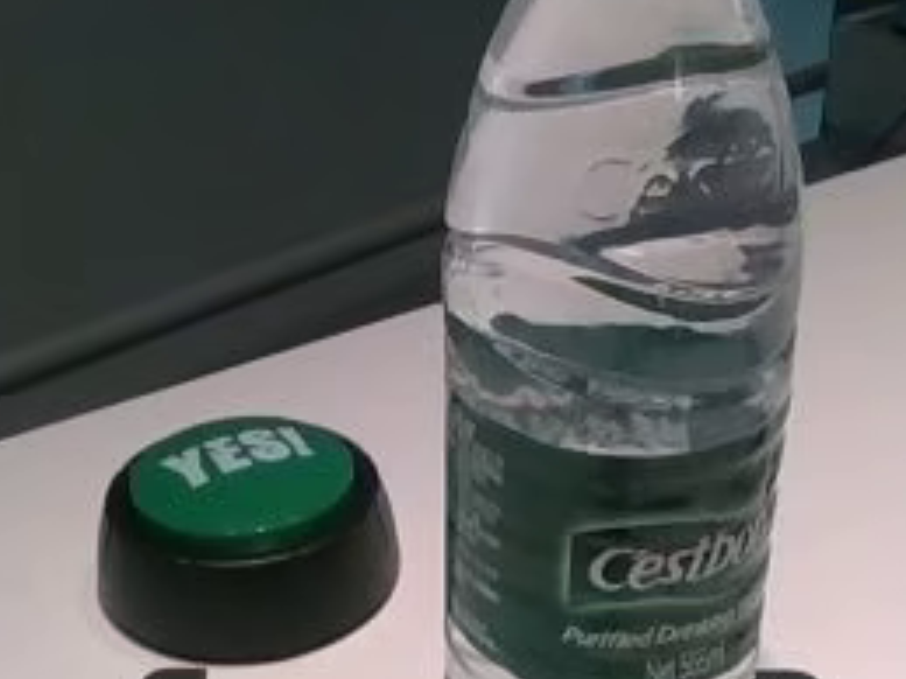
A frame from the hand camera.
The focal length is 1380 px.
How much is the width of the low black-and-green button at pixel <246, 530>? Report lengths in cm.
7.8 cm.
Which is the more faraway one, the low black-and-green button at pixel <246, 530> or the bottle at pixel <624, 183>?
The low black-and-green button.
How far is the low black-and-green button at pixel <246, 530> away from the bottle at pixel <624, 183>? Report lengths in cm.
17.7 cm.
